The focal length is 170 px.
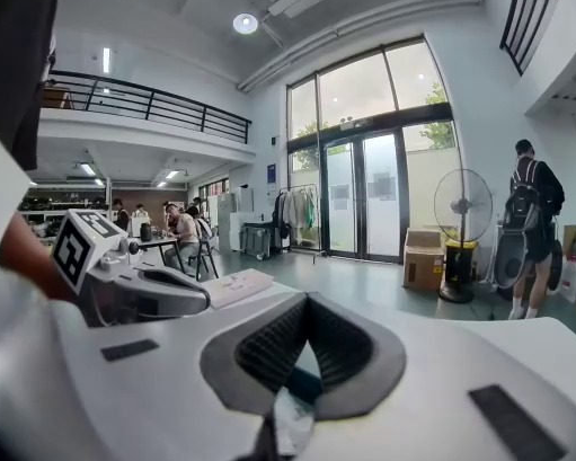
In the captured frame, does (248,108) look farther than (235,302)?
Yes

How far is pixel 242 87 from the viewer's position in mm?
4030

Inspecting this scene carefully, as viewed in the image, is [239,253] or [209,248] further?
[239,253]

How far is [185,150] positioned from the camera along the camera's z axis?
3.20 m

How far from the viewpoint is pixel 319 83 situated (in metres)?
3.20

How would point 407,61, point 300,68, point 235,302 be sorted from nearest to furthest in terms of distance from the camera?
point 235,302, point 407,61, point 300,68

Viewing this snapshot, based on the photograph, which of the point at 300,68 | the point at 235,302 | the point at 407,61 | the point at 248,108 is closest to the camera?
the point at 235,302

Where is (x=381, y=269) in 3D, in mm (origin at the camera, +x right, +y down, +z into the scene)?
(1552, 703, 2590)

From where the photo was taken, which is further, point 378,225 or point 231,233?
point 231,233

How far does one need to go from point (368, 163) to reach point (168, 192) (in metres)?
7.79

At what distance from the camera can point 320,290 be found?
224.6 centimetres

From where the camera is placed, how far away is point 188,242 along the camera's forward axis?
93.06 inches

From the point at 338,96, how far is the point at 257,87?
9.306ft

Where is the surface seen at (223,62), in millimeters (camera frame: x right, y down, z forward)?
(-2034, -4706, 3370)

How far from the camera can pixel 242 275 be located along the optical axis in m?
0.76

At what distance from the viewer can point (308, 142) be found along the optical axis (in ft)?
11.58

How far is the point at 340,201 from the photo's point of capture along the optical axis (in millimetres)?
3276

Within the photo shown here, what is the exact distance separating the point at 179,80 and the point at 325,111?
3.70m

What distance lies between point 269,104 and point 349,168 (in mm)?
3003

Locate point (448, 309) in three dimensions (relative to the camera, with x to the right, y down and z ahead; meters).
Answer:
(1.645, 0.912, 1.280)

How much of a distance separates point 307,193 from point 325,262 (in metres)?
1.45

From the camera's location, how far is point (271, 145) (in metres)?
4.02

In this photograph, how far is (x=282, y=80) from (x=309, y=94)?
950 millimetres
